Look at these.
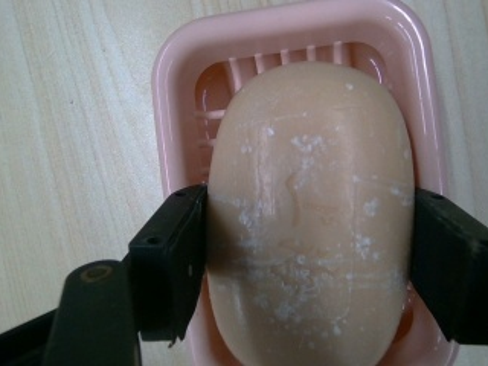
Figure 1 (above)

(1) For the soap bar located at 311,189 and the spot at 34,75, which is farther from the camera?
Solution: spot at 34,75
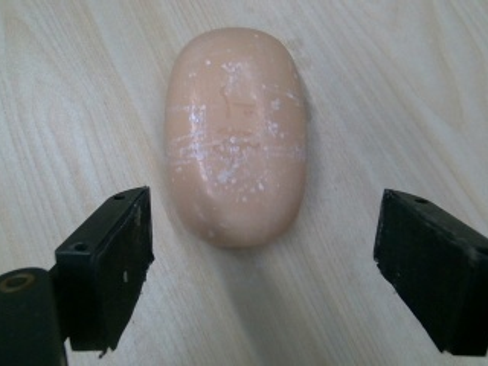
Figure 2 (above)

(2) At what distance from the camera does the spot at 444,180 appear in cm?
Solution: 15.3
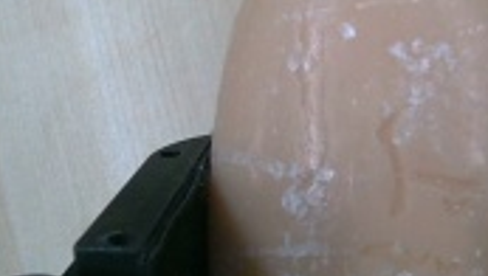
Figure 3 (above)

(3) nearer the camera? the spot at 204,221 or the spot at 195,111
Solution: spot at 204,221
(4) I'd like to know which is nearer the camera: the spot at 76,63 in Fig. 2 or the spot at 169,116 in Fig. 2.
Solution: spot at 169,116 in Fig. 2
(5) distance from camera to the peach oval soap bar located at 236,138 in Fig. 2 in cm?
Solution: 12.6
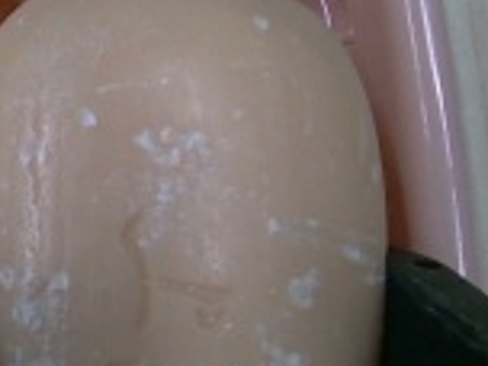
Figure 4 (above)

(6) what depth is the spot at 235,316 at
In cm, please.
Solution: 6.9
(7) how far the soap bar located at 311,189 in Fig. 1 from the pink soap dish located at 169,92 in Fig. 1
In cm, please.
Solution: 5.7
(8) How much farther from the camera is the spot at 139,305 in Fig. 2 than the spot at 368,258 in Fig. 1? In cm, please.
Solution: 7.5
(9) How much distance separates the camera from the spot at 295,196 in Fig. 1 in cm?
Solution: 7.0
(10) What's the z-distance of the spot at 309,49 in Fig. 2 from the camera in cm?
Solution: 15.9
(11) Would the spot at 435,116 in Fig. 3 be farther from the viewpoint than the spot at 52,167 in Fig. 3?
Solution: nope
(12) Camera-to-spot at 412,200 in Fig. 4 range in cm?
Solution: 11.3
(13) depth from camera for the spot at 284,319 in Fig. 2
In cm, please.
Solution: 14.4
